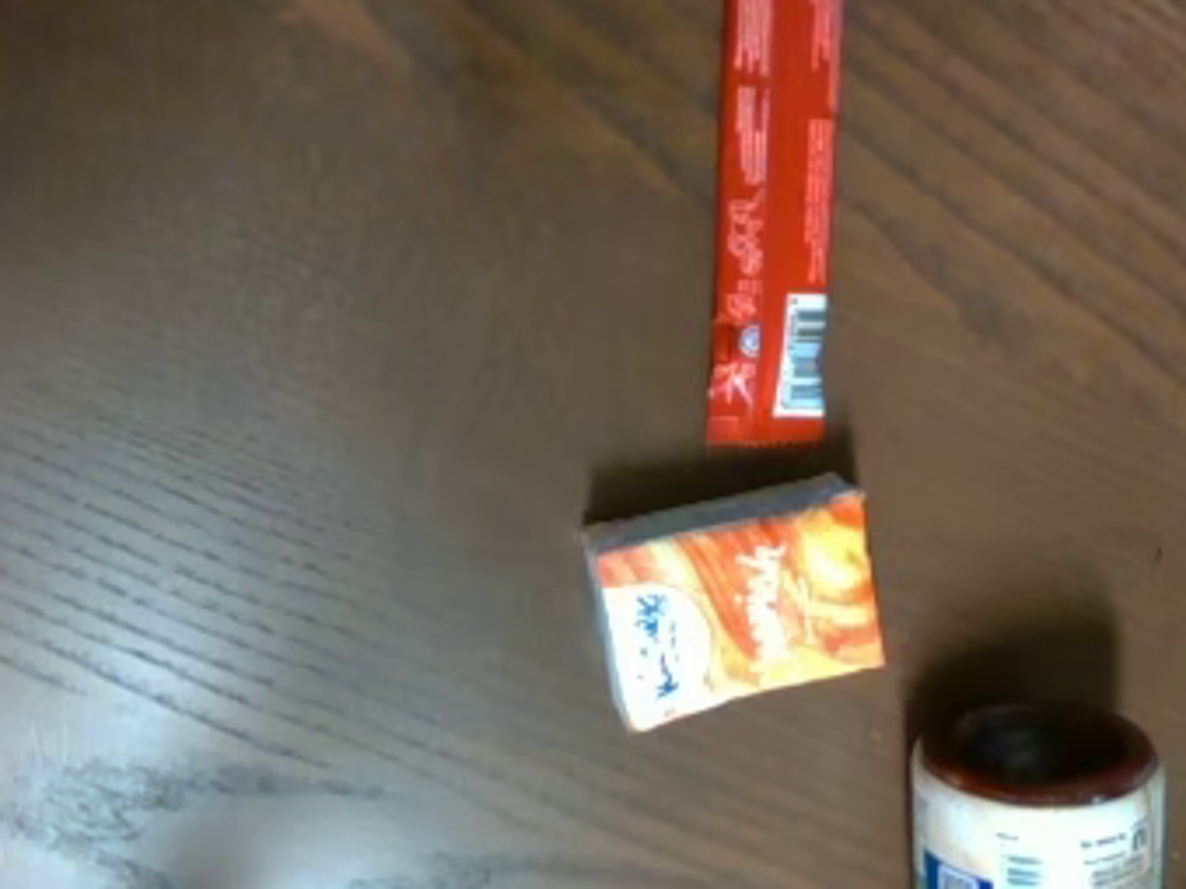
would the small orange box be more than 0.15 metres across
A) Yes B) No
-> B)
what is distance of the small orange box to the camera
A) 0.293 metres B) 0.143 metres
-> A)
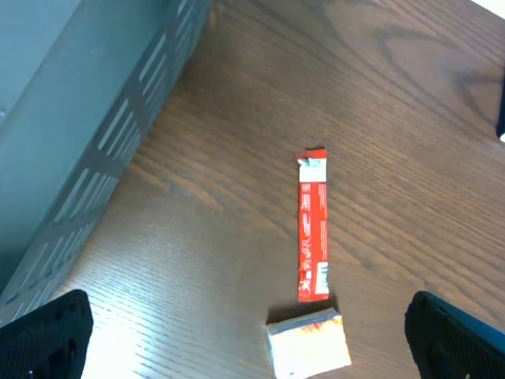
would the red stick packet be more than 0.06 metres across
A) Yes B) No
-> B)
what is distance of the red stick packet to the camera
A) 0.596 metres B) 0.216 metres C) 0.359 metres
-> C)
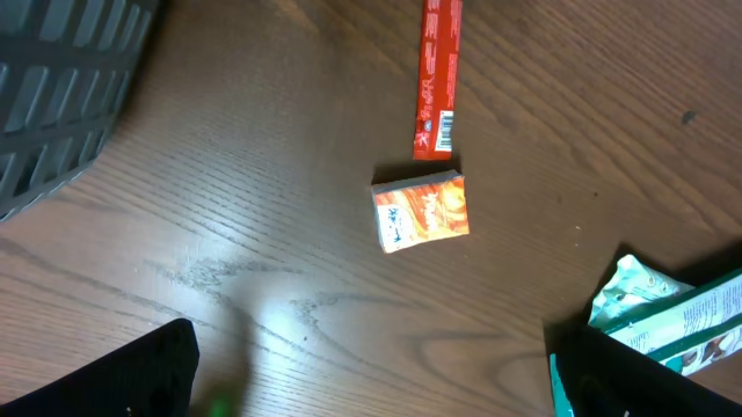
what is distance of the small orange box to the camera
A) 0.296 metres B) 0.863 metres C) 0.505 metres
-> A)
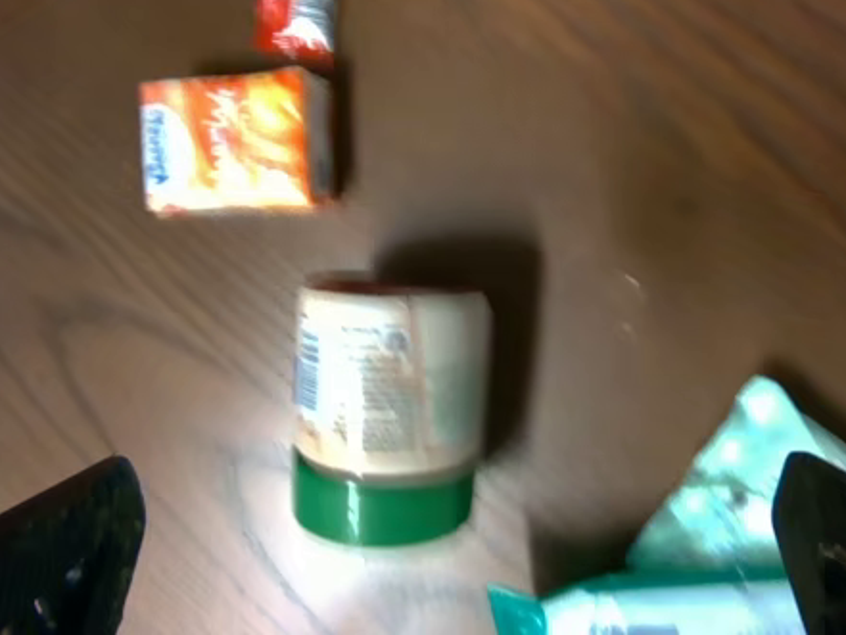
what is distance of the small orange box to the camera
A) 0.812 metres B) 0.128 metres C) 0.439 metres D) 0.237 metres
-> D)
